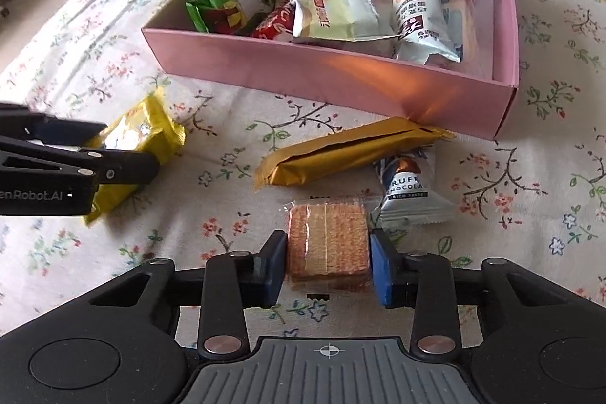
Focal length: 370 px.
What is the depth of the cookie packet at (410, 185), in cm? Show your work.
True span ≈ 3.7 cm
Edges: (406, 152), (416, 224)
Span in the image = sqrt((416 - 406)^2 + (224 - 152)^2) = 73 px
Distance from the camera = focal length * true span / span in the image = 370 * 3.7 / 73 = 18.8 cm
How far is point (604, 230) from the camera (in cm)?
16.0
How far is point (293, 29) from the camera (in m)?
0.23
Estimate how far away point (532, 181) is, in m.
0.18
